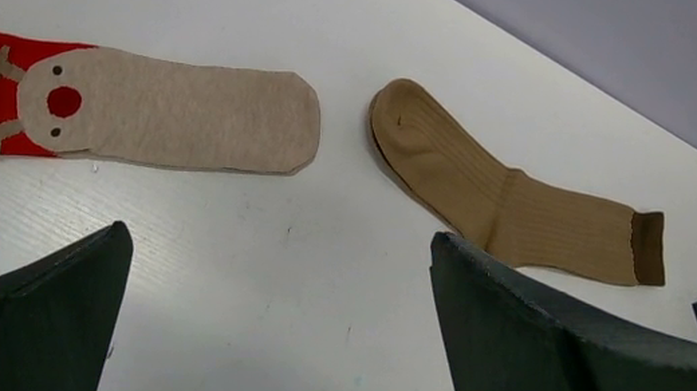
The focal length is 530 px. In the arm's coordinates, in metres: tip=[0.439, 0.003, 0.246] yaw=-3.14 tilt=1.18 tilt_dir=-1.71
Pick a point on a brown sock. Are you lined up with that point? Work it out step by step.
Brown sock: pixel (526, 221)
Where the gripper would land, going straight down: (183, 288)
Offset right in the image ≈ 0.279 m
Offset up in the image ≈ 0.065 m
Image right, in the arm's axes = (cos(yaw), sin(yaw)) = (cos(-3.14), sin(-3.14)) = (-1.000, -0.002)
Image up, in the arm's axes = (-sin(yaw), cos(yaw)) = (0.002, -1.000)
Move = offset right × image right + offset up × image up = 0.279 × (-1.000, -0.002) + 0.065 × (0.002, -1.000) = (-0.279, -0.066) m
New position = tip + move = (0.439, 0.003) + (-0.279, -0.066) = (0.160, -0.063) m
Length of the move = √((-0.279)² + (-0.066)²) = 0.287 m
Lined up (within 0.02 m)? 0.287 ≥ 0.02, so no
